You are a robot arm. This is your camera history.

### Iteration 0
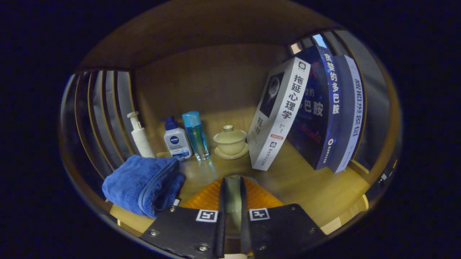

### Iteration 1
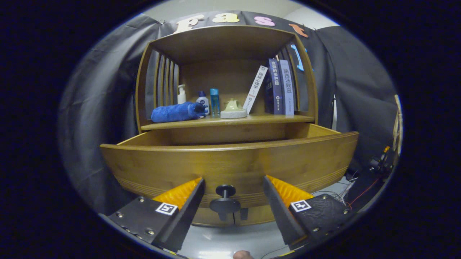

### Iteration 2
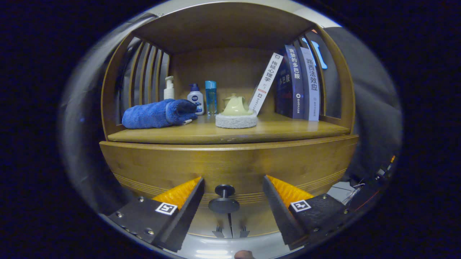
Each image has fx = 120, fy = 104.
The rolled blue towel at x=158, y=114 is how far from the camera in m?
0.194 metres
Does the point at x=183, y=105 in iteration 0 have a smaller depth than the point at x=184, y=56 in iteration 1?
yes
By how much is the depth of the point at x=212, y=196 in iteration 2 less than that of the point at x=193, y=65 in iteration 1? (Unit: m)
0.391 metres
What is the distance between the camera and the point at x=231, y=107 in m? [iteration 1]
0.323 metres
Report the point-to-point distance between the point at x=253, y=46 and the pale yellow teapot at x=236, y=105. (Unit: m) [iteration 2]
0.459 metres
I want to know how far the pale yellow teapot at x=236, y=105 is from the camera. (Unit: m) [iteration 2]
0.194 metres
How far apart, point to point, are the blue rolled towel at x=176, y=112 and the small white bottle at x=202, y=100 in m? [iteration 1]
0.234 metres
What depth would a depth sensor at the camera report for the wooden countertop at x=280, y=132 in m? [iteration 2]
0.162 metres
